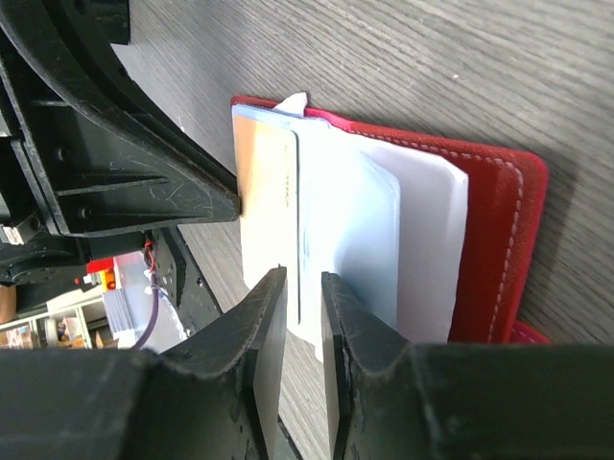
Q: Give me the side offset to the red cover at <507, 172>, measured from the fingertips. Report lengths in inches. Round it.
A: Right: 2in
